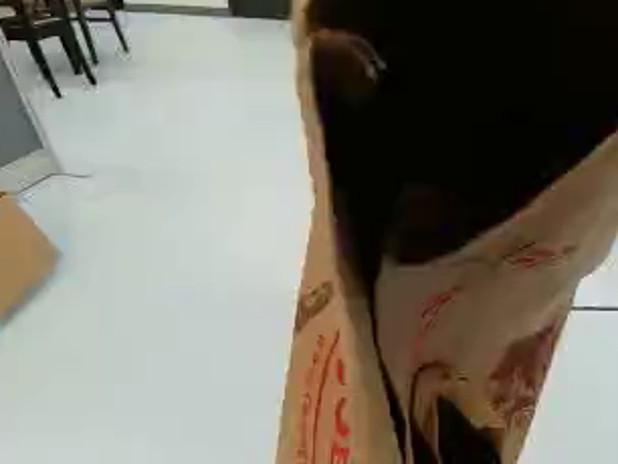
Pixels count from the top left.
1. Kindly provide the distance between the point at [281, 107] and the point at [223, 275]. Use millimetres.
Around 2027 millimetres.
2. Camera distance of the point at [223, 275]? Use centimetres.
The depth is 183.6 centimetres.
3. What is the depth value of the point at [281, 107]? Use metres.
3.615 metres, roughly.
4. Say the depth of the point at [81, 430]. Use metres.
1.265 metres or so.
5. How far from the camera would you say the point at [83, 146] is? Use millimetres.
Around 3132 millimetres.
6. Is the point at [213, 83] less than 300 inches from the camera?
yes
